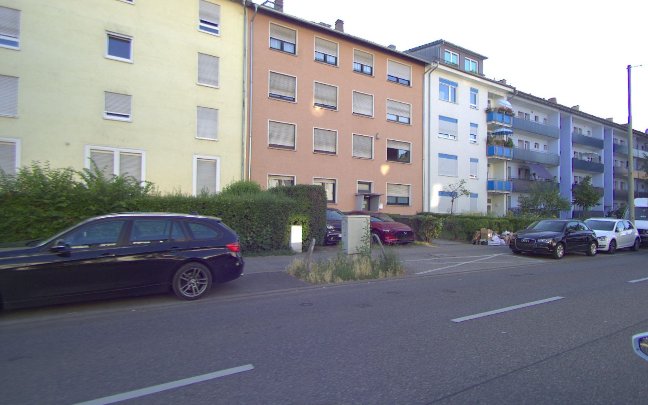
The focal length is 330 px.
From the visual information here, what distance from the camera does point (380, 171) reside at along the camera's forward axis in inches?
907

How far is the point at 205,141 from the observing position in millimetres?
17190

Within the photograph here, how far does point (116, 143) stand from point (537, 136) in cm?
3795

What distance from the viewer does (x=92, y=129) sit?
14.8 metres

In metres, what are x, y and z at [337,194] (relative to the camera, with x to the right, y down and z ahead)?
(0.72, -0.67, 21.29)

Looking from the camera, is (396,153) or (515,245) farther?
(396,153)

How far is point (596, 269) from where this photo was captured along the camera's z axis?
893cm

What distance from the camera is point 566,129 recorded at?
120 ft

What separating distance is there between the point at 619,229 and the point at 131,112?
2297 cm

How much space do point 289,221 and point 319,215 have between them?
1.80 metres

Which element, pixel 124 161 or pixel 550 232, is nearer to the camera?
pixel 550 232

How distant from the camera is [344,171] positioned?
21555 mm

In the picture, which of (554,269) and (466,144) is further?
(466,144)

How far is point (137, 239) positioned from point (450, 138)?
25059 millimetres

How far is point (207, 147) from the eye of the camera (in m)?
17.2

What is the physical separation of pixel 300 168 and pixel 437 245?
30.9ft

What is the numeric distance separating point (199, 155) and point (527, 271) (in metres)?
15.2

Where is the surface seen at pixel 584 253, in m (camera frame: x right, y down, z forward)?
(9.99, 1.79, 12.87)

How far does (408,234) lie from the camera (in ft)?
46.9

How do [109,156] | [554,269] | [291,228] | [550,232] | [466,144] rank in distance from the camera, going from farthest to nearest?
[466,144] > [109,156] > [550,232] > [291,228] > [554,269]

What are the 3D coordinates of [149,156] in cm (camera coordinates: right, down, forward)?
(-849, -222, 1593)

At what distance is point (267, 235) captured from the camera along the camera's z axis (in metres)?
11.0

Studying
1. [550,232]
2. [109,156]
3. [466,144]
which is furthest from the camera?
[466,144]
